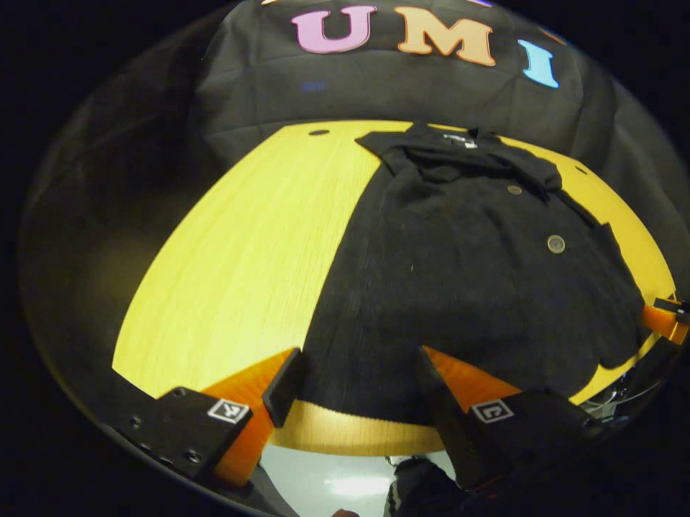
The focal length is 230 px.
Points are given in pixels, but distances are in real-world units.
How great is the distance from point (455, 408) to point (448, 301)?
0.329 ft

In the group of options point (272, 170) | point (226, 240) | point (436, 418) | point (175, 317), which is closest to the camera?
point (436, 418)

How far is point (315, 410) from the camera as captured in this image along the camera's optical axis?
0.113m

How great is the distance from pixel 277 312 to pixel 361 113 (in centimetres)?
76.5

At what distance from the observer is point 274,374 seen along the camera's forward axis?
0.335 feet

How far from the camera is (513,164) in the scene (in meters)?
0.228

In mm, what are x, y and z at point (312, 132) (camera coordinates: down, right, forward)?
(-349, -85, 473)

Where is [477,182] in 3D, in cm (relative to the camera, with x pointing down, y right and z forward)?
(-11.8, 17.8, 25.5)

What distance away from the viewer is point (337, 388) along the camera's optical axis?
0.123 meters

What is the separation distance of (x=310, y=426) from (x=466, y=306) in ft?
0.478

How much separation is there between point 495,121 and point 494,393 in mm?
866

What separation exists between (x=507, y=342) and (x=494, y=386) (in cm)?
6.6

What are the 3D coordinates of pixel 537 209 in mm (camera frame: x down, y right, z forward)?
(-73, 242, 206)

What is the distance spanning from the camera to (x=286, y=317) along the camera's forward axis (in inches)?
6.30

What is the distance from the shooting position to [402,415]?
0.342 ft

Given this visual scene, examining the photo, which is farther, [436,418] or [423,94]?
[423,94]

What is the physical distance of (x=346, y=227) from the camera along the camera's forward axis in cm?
21.5

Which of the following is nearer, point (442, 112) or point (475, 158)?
point (475, 158)

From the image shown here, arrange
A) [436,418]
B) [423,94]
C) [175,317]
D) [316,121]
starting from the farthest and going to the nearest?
[316,121]
[423,94]
[175,317]
[436,418]

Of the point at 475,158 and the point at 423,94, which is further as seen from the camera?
the point at 423,94

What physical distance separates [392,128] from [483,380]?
57.0 cm

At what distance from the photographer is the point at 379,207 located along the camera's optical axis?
0.229m

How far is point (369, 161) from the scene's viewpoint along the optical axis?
0.324 meters
